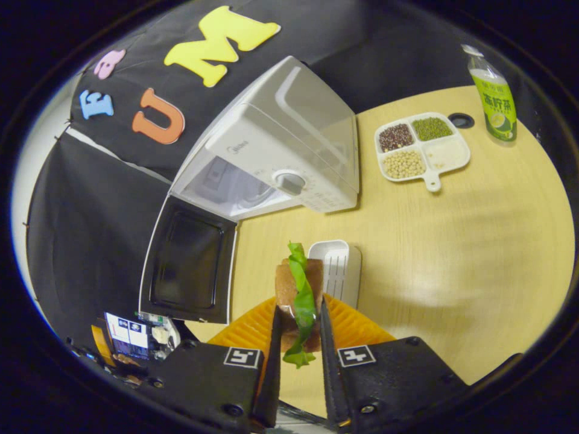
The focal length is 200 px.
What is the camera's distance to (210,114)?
596 millimetres

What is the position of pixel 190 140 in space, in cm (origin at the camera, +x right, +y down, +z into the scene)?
(-42.6, -37.3, 68.7)

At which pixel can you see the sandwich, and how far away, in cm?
[300,295], 11.3 cm

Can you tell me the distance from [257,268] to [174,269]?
8.45 inches

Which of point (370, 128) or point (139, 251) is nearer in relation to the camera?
point (370, 128)

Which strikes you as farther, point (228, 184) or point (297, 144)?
point (228, 184)

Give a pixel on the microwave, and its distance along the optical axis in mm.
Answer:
[273,163], 220 mm

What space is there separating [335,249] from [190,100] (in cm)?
73.5

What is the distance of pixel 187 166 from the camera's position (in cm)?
30.2

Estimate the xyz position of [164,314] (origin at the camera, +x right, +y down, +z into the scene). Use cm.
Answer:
(-28.8, 25.1, 31.8)

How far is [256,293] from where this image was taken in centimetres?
40.6

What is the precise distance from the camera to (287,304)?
4.57 inches

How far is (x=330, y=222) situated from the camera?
0.346m

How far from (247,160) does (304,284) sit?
0.571 ft

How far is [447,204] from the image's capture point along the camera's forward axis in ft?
0.658

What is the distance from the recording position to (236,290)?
0.467 meters

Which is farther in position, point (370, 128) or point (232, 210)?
point (232, 210)

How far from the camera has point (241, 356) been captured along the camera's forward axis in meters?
0.058

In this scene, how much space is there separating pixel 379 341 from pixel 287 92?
307mm

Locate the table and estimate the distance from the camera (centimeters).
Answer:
(448, 252), 17.8 centimeters
